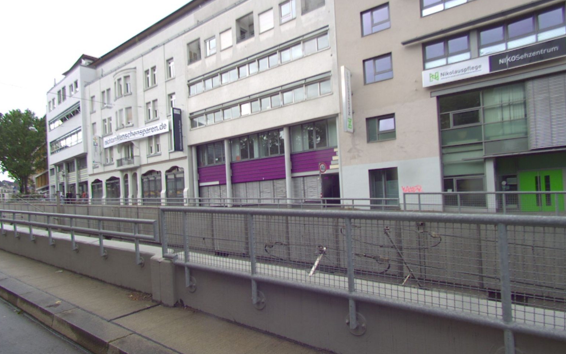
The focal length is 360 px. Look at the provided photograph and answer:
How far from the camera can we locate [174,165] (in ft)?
116

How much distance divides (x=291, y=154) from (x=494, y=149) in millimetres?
13068

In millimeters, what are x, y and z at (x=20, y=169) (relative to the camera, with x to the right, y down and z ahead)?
(-52513, -1594, 69083)

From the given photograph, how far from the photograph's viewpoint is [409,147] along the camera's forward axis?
22329 millimetres

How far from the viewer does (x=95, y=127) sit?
45151mm

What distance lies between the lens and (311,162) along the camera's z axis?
88.4 ft

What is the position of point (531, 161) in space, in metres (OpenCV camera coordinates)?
(13.12, -0.78, 20.55)

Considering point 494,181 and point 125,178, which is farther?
point 125,178

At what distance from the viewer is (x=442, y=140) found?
2173 cm

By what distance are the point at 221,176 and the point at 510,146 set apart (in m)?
21.3

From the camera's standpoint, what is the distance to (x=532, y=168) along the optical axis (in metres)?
20.5

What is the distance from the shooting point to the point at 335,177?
3038 cm

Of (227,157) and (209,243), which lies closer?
(209,243)

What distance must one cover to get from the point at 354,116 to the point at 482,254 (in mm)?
15836

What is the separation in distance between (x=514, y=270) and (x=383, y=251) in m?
3.18

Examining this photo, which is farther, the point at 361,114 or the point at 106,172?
the point at 106,172

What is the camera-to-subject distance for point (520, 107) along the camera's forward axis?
65.4 ft

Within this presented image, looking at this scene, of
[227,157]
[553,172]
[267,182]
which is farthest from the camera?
[227,157]

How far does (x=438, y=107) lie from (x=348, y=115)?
5.07m

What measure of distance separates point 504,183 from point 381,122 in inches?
295

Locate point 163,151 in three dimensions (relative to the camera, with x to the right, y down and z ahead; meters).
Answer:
(-12.19, -2.50, 36.37)

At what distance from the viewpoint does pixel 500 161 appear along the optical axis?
70.1ft

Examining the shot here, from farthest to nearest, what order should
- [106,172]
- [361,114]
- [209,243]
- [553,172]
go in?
[106,172] → [361,114] → [553,172] → [209,243]
